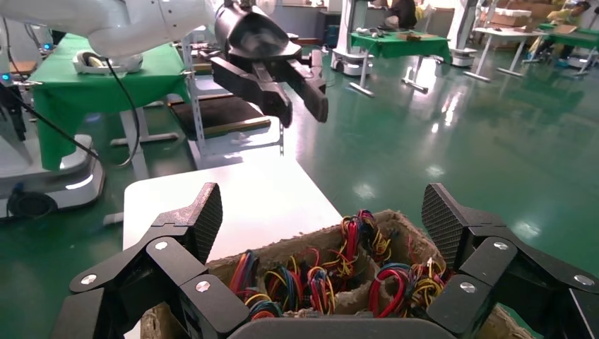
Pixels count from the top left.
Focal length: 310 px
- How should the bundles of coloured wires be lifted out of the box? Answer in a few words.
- Gently, without tangling or yanking them
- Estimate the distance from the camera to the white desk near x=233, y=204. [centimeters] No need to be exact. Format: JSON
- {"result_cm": 94}
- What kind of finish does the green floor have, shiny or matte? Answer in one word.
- Shiny
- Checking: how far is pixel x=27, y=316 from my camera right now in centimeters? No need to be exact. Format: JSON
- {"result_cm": 123}
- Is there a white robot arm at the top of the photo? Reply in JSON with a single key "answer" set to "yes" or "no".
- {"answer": "yes"}
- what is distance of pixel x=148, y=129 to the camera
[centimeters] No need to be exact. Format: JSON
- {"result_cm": 267}
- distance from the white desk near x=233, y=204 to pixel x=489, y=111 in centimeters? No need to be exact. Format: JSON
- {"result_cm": 341}
